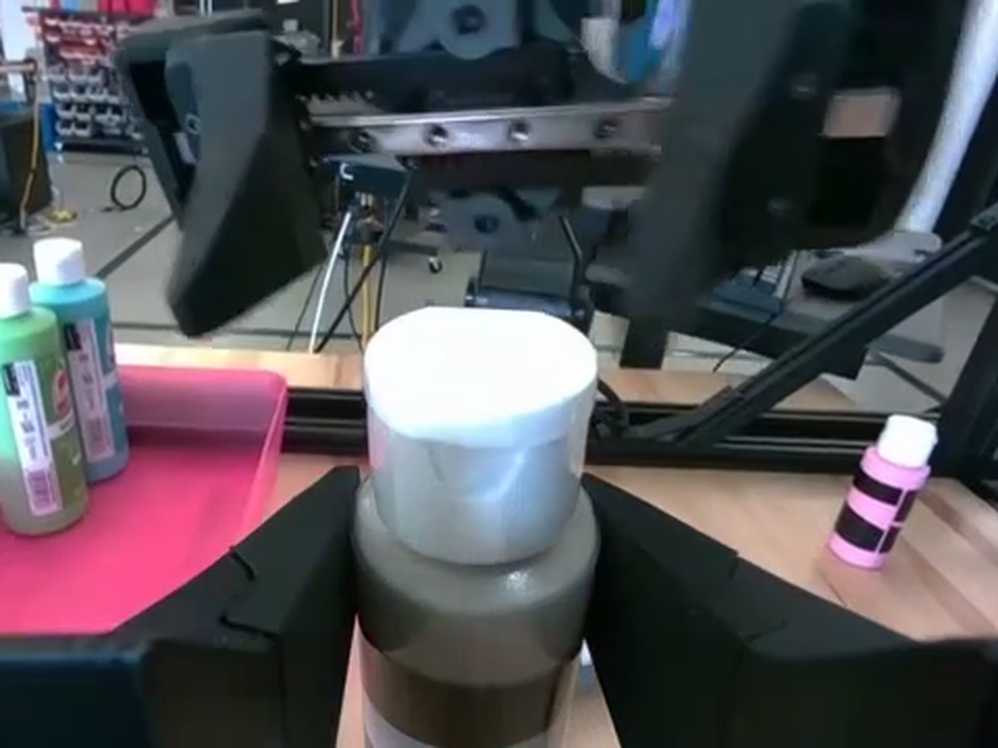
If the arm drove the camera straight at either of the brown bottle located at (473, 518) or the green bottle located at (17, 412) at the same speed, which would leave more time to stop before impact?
the green bottle
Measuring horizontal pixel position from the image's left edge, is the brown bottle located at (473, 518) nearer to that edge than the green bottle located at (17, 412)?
no
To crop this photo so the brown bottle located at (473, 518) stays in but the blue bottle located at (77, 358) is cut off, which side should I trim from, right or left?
left
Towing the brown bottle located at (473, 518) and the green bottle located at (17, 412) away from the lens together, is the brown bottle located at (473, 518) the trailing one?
yes
